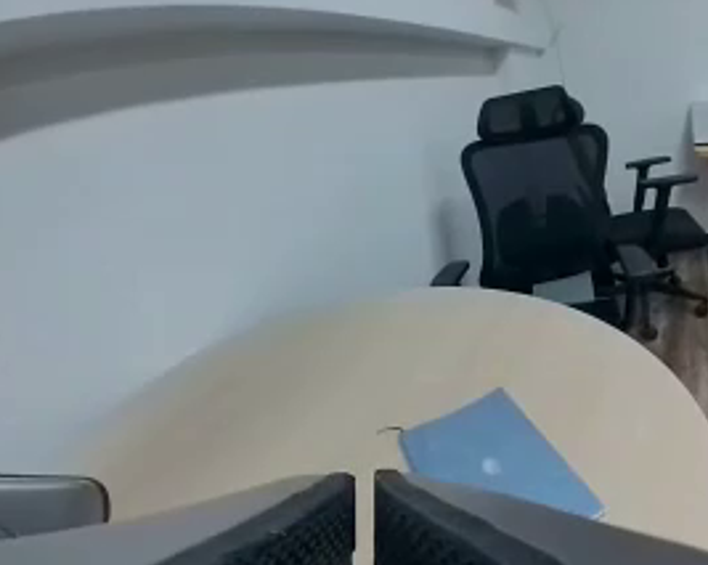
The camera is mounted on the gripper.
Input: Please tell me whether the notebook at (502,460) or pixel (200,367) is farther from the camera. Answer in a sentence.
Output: Pixel (200,367) is the farther one.
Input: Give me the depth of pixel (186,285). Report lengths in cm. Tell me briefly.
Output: 91.0 cm.
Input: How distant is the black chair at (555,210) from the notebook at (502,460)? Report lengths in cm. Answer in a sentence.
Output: The distance is about 116.4 cm.
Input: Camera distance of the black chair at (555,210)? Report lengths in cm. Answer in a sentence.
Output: I'd say 133.5 cm.
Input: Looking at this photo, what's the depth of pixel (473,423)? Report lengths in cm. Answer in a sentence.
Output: The depth is 48.9 cm.
